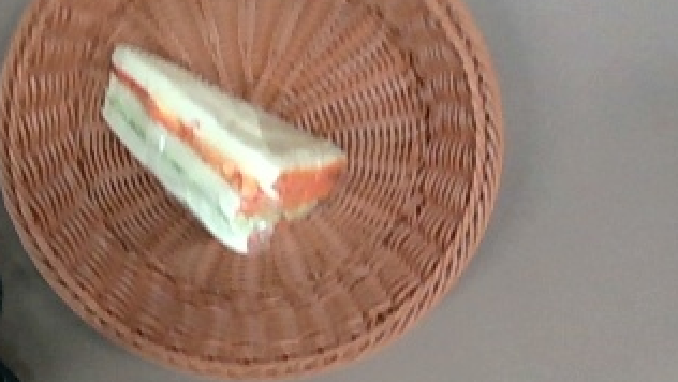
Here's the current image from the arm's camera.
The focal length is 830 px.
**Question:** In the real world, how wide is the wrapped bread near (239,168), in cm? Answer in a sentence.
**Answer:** From the image, the width of the wrapped bread near (239,168) is estimated at 7.2 cm.

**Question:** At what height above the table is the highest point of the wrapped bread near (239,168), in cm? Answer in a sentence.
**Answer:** Measured up from the table, the highest point of the wrapped bread near (239,168) is at 9.8 cm.

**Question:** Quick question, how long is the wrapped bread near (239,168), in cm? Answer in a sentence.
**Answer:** The object referred to as the wrapped bread near (239,168) is roughly 14.2 cm long.

